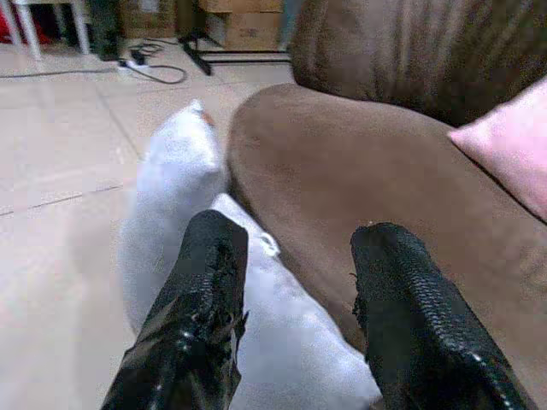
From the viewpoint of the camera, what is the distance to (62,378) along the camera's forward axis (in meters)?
0.590

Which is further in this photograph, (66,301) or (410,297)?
(66,301)

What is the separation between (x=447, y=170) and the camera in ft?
1.665

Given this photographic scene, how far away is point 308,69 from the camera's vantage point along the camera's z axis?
708mm

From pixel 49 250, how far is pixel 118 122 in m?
0.582

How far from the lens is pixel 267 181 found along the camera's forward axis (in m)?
0.466

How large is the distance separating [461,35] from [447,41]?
0.026m

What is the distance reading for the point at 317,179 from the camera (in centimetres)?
45.2

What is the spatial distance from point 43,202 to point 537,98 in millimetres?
1053

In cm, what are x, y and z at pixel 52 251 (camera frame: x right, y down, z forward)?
(-50.2, 11.0, 77.9)

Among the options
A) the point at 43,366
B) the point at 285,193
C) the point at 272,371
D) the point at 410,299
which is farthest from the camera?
the point at 43,366

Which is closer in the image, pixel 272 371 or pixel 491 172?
pixel 272 371

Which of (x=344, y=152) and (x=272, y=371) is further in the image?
(x=344, y=152)

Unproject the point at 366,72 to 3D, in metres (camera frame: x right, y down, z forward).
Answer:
(0.190, -0.271, 0.712)

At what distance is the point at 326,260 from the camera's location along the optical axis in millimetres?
376

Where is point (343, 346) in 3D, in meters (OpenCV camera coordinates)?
(0.061, 0.127, 0.305)

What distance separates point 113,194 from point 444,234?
0.833 meters

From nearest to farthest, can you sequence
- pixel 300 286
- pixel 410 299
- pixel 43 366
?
pixel 410 299 → pixel 300 286 → pixel 43 366

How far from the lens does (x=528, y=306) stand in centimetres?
34.7

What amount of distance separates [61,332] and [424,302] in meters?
0.755

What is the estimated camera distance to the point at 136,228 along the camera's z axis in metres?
0.567

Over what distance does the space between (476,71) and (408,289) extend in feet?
2.452

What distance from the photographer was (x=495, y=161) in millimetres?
519
